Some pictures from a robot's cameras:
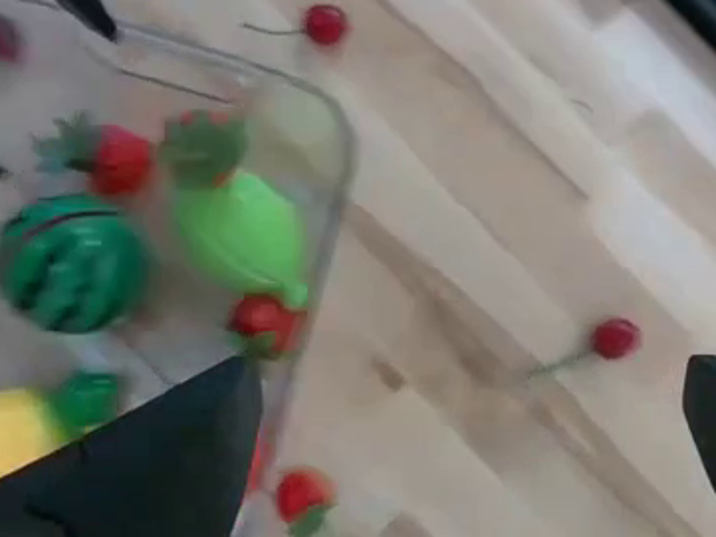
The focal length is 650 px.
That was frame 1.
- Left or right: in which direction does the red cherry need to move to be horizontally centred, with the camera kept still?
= left
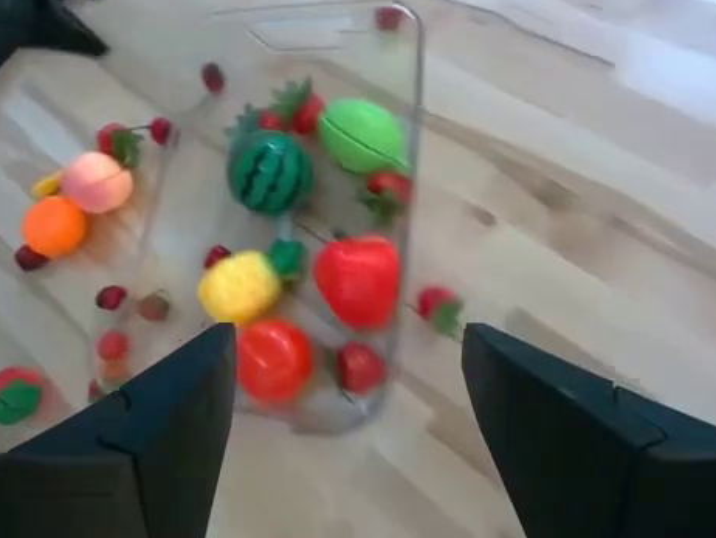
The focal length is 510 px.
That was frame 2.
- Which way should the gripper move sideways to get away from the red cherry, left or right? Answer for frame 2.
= right
